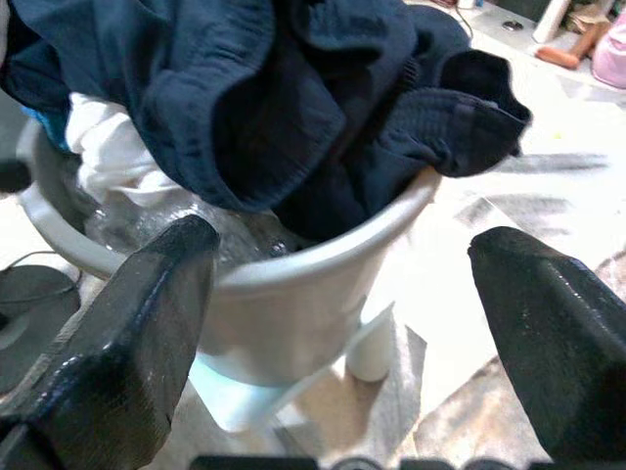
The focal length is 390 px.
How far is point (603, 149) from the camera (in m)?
1.20
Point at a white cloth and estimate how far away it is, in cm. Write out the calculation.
Position in the image: (101, 132)
Edge pixels: (70, 101), (144, 207)
Size in pixels = sqrt((144 - 70)**2 + (207 - 101)**2) = 129 px
Physical size ~ 8.6 cm
Distance from the camera = focal length * physical size / size in pixels = 390 * 8.6 / 129 = 26.0 cm
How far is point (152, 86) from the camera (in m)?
0.20
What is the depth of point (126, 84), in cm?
21.4
